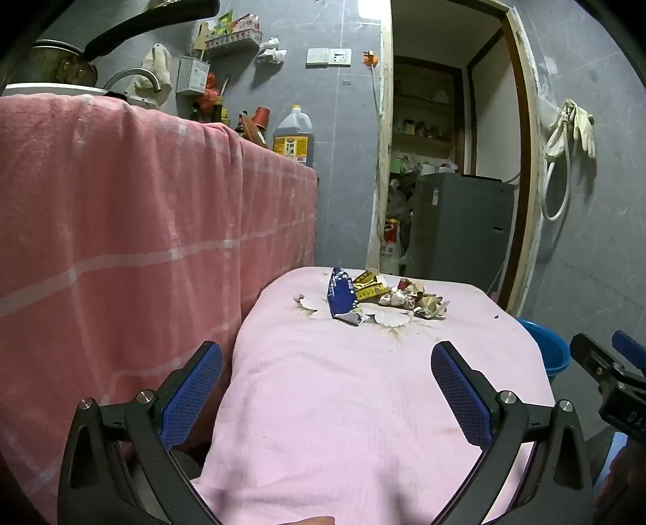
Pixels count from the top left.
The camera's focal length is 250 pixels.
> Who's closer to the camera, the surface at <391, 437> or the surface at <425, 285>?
The surface at <391, 437>, it seems.
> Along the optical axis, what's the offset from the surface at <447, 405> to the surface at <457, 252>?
About 1014 mm further away.
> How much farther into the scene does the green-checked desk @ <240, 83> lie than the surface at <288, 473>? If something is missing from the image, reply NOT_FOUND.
NOT_FOUND
